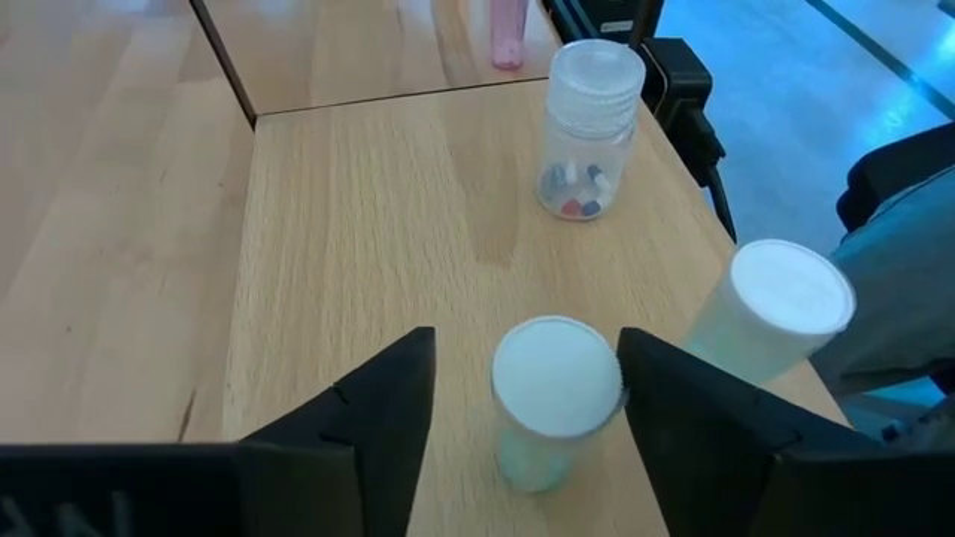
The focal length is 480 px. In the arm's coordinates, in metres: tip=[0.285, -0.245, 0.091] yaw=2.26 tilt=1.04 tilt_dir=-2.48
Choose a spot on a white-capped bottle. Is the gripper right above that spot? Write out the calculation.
White-capped bottle: at (555, 391)
Spot straight below the gripper: (526, 357)
Gap right in the picture ≈ 0.004 m
Gap up in the picture ≈ -0.012 m
Picture right, in the arm's axes = (cos(yaw), sin(yaw)) = (cos(2.26), sin(2.26)) = (-0.636, 0.772)
Picture up, in the arm's axes = (-sin(yaw), cos(yaw)) = (-0.772, -0.636)
Move = gap right × picture right + gap up × picture up = 0.004 × (-0.636, 0.772) + (-0.012) × (-0.772, -0.636) = (0.007, 0.011) m
Goal = tip + move = (0.285, -0.245) + (0.007, 0.011) = (0.292, -0.234) m
Length of the move = √(0.007² + 0.011²) = 0.013 m
Lined up (within 0.02 m)? 0.013 < 0.02, so yes
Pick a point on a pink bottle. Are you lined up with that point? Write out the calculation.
Pink bottle: at (508, 35)
Spot straight below the gripper: (526, 357)
Gap right in the picture ≈ 0.009 m (measured in the arm's xy plane; from this camera angle, the point appears left of the landing spot)
Gap up in the picture ≈ 0.281 m
Picture right, in the arm's axes = (cos(yaw), sin(yaw)) = (cos(2.26), sin(2.26)) = (-0.636, 0.772)
Picture up, in the arm's axes = (-sin(yaw), cos(yaw)) = (-0.772, -0.636)
Move = gap right × picture right + gap up × picture up = 0.009 × (-0.636, 0.772) + 0.281 × (-0.772, -0.636) = (-0.223, -0.172) m
Goal = tip + move = (0.285, -0.245) + (-0.223, -0.172) = (0.062, -0.417) m
Length of the move = √((-0.223)² + (-0.172)²) = 0.282 m
Lined up (within 0.02 m)? 0.282 ≥ 0.02, so no
